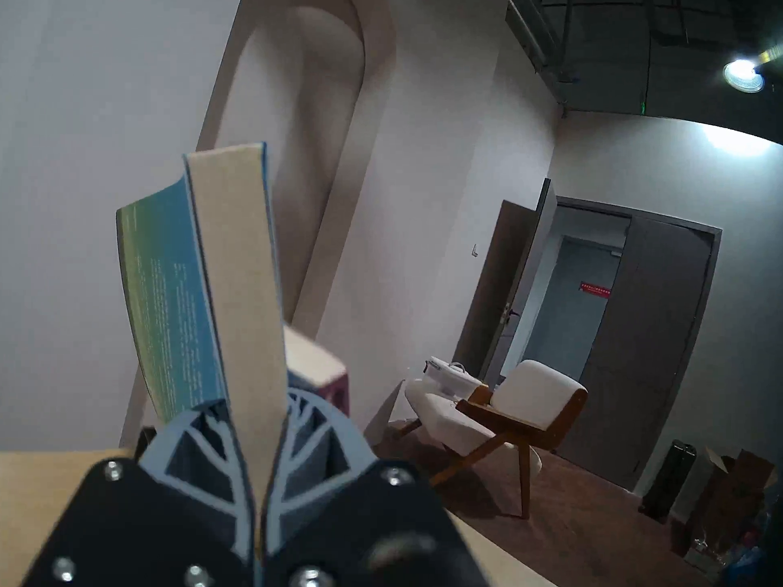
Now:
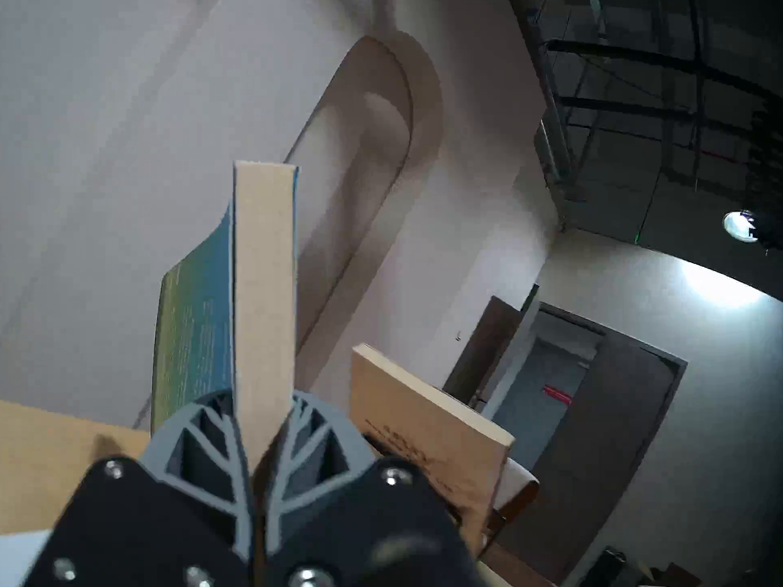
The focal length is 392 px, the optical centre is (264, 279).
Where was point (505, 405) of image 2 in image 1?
[544, 311]
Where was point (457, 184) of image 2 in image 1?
[428, 85]
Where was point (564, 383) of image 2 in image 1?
[599, 276]
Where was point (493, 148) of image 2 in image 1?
[460, 36]
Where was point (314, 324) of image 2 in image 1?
[305, 273]
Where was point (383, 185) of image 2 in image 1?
[345, 104]
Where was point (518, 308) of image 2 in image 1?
[533, 207]
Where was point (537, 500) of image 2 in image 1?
[587, 408]
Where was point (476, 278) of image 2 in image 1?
[476, 185]
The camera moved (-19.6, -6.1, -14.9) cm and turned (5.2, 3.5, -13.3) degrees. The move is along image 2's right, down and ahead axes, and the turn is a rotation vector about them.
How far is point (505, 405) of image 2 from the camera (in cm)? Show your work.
In image 1: (544, 311)
Lens distortion: too large to triangulate
Depth by eye ≈ 495.7 cm
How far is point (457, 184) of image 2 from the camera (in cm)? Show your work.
In image 1: (428, 85)
Lens distortion: too large to triangulate
Depth by eye ≈ 205.6 cm
